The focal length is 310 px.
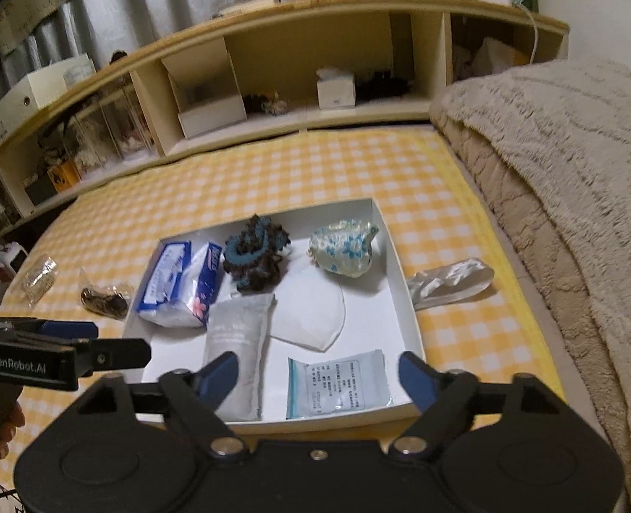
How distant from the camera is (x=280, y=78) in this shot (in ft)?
2.606

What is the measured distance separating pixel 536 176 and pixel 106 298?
0.637 meters

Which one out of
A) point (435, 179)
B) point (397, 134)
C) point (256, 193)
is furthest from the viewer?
point (397, 134)

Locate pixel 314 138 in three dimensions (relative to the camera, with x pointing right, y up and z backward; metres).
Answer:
(-0.003, 0.256, -0.641)

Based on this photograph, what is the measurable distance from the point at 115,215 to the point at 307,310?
1.715ft

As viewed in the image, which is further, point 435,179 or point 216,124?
point 216,124

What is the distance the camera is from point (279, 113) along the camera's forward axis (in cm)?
73.4

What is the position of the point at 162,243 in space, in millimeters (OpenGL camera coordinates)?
(-228, 23, -427)

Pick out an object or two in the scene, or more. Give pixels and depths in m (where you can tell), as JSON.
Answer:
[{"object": "crumpled silver wrapper", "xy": [453, 281], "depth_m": 0.334}, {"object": "grey sachet", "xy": [237, 348]}, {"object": "white box", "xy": [411, 319], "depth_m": 0.275}, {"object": "blue tissue pack", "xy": [180, 281], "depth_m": 0.360}, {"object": "white mask", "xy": [310, 315], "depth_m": 0.341}, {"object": "floral pouch", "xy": [344, 252], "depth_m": 0.340}]

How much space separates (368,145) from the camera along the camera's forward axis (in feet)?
1.944

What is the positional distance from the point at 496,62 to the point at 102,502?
3.114ft

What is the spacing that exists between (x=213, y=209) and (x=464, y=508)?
21.73 inches

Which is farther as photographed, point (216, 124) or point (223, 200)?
point (216, 124)

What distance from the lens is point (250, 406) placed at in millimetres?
266

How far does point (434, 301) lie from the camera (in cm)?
33.3

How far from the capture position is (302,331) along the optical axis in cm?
32.6

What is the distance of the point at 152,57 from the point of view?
52.3 cm

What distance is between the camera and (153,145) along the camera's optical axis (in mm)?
736
